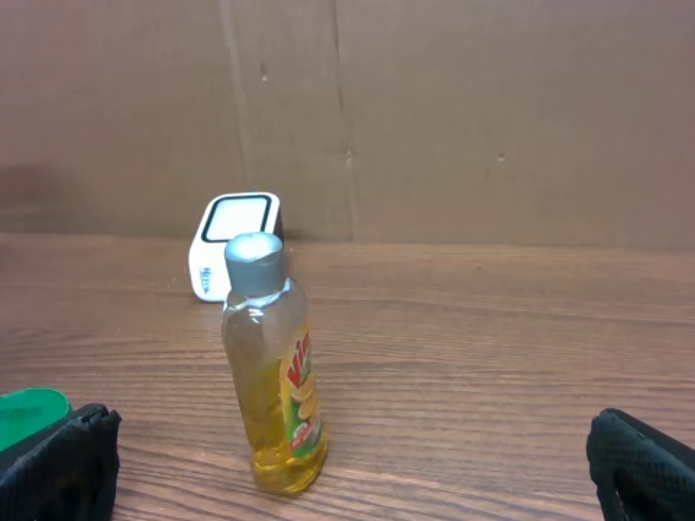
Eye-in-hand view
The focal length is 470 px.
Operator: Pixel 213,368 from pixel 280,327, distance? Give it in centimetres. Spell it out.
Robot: nineteen centimetres
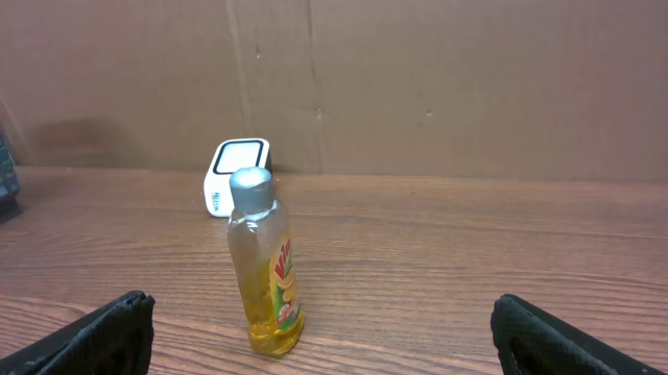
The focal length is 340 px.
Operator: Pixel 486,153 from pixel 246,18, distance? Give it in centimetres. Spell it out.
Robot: forty-seven centimetres
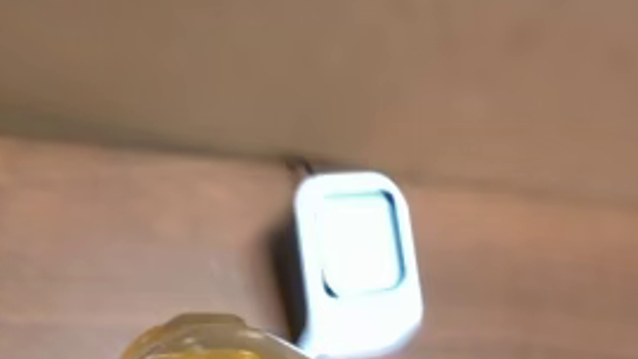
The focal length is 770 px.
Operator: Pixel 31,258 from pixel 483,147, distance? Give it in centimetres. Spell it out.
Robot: forty centimetres
